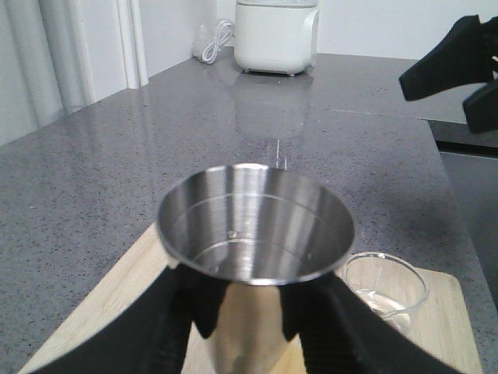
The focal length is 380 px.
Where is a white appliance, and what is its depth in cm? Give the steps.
Location: (277, 34)
Endpoints: (234, 38), (317, 38)
Size in the image = 317 - 234 = 83 px
Actual size ≈ 21.3 cm
Depth = focal length * actual size / size in the image = 380 * 21.3 / 83 = 97.5 cm
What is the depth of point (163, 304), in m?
0.08
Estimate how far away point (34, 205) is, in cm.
42.8
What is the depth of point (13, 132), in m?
0.59
